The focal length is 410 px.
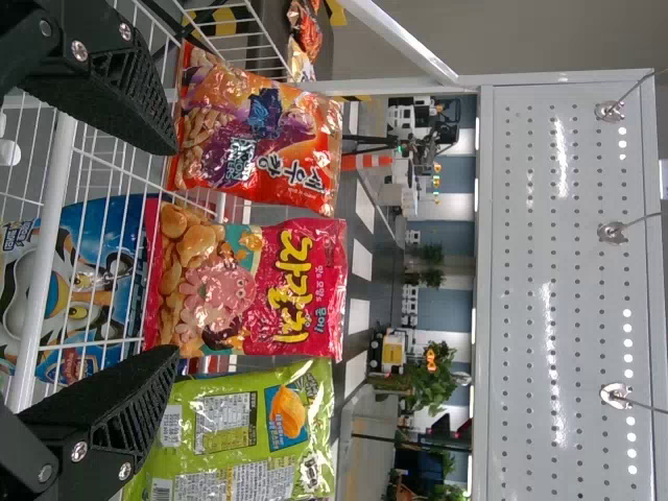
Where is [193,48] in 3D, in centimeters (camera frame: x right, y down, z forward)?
(-16.7, -23.1, 47.1)

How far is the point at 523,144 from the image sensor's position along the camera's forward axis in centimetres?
48.7

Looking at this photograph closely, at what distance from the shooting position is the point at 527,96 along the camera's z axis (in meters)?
0.494

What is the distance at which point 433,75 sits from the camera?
49.9 cm

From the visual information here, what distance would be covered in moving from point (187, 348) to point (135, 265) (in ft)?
0.457

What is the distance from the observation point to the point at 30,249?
0.490 meters

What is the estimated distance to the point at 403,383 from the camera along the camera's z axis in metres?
7.511

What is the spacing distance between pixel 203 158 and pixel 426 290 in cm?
760.8

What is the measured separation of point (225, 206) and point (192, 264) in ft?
0.552

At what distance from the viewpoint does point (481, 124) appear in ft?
1.645

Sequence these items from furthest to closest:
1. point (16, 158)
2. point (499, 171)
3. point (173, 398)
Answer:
point (16, 158)
point (499, 171)
point (173, 398)

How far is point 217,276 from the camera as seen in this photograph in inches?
17.40

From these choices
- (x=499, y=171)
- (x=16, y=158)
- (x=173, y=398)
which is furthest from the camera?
(x=16, y=158)

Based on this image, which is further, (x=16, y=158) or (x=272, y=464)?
(x=16, y=158)

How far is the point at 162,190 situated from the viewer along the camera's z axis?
449mm

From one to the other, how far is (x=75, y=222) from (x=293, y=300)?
28.9 centimetres

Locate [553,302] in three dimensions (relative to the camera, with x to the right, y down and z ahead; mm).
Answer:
(239, 60, 456)

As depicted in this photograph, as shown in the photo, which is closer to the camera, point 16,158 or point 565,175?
point 565,175

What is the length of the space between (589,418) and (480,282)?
0.584ft

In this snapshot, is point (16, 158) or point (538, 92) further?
point (16, 158)

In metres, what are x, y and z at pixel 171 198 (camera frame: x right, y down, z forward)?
(-0.190, -0.056, 0.468)

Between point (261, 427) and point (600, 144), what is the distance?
49.7 centimetres

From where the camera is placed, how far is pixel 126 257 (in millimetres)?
502
